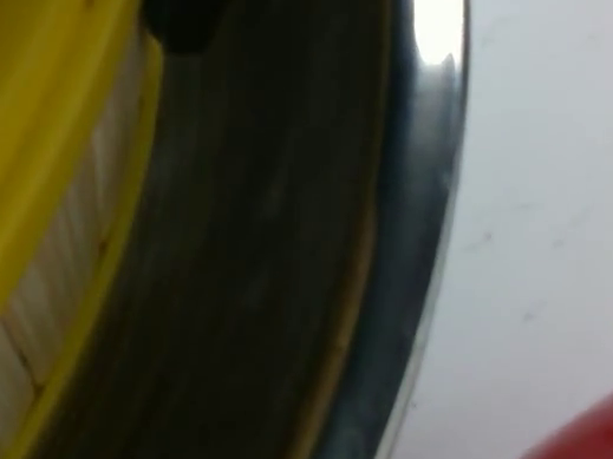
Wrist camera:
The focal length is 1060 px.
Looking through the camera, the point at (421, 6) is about 117 mm away.
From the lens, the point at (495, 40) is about 199 mm away.
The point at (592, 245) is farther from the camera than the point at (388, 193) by 79 mm.
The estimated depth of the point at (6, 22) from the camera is 70 mm.
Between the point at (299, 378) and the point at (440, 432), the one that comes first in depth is the point at (299, 378).
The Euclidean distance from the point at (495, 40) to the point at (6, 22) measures 141 mm.
